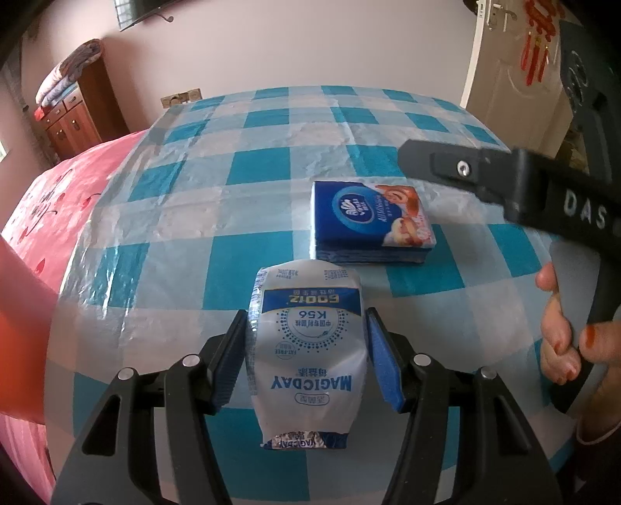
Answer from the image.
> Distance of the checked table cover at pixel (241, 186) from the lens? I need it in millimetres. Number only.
189
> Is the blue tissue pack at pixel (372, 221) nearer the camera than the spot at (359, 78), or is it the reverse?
blue tissue pack at pixel (372, 221)
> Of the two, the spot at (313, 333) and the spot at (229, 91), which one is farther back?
spot at (229, 91)
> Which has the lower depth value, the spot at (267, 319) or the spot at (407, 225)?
spot at (267, 319)
